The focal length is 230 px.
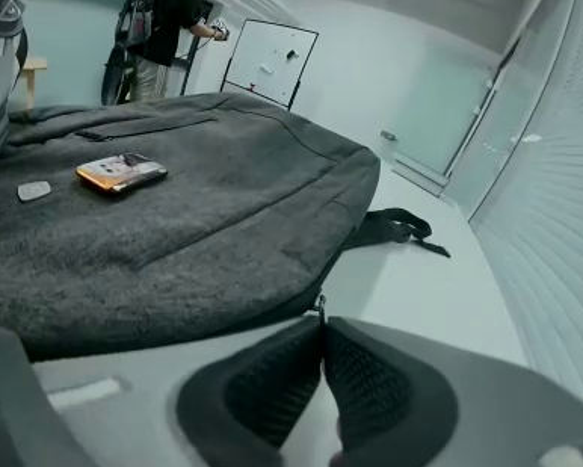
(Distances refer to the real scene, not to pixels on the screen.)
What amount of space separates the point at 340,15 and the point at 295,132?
3.47 m

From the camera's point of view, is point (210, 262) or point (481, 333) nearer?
point (210, 262)

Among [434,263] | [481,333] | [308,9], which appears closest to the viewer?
[481,333]

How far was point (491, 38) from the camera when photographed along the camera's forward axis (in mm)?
1391

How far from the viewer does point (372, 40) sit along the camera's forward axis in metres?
2.15

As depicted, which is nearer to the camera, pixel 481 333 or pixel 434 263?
pixel 481 333

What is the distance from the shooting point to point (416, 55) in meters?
1.95

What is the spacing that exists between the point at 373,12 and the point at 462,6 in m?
1.15

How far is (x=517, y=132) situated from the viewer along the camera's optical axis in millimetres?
483

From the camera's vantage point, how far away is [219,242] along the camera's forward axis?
4.89 inches

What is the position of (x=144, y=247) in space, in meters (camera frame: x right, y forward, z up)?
(-0.073, 0.107, -0.008)

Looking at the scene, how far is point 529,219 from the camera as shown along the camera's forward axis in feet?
1.04

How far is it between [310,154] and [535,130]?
2.324 feet

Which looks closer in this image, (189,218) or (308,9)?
(189,218)

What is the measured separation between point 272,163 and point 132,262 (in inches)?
6.86

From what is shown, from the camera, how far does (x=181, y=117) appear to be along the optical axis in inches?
10.90

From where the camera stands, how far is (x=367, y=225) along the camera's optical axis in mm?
273

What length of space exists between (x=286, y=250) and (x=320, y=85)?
10.857 feet

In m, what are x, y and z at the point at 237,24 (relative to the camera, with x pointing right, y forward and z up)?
(-0.859, 2.400, 2.816)

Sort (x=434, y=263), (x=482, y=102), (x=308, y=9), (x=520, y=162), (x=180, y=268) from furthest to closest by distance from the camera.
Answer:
(x=308, y=9) → (x=482, y=102) → (x=520, y=162) → (x=434, y=263) → (x=180, y=268)

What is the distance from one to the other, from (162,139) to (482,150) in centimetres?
136.8

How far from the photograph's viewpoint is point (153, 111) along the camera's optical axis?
0.26 meters

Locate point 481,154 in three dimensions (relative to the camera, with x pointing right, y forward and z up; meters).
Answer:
(0.964, 0.878, 0.385)
